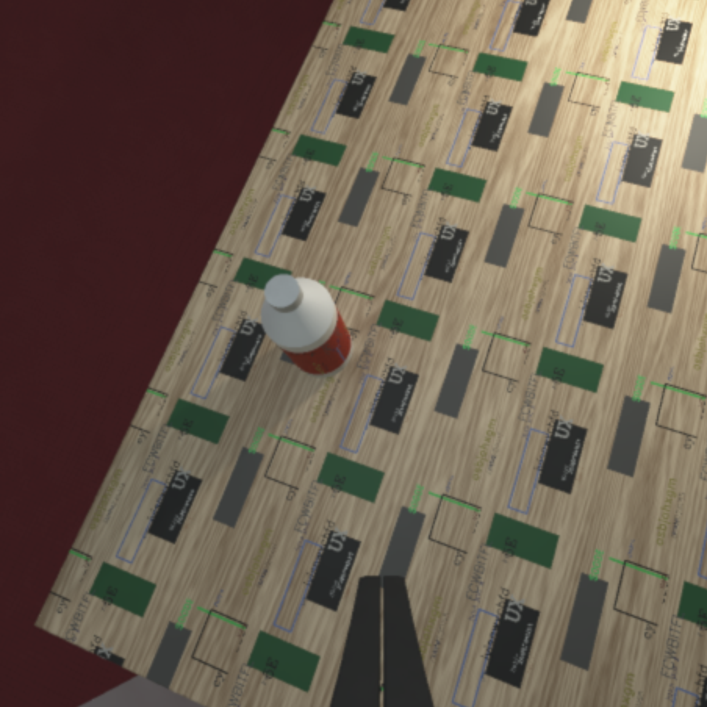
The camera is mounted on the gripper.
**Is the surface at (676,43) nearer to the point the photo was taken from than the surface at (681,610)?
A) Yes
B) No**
B)

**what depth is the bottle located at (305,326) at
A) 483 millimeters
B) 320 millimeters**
A)

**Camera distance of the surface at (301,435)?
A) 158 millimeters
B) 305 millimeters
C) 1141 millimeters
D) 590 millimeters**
D)

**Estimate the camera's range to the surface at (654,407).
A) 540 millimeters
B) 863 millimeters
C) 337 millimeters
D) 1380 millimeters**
A)

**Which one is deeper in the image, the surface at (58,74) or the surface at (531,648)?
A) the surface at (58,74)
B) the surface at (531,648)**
A)

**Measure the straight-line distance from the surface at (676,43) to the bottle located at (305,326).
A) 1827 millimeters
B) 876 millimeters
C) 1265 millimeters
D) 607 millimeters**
D)

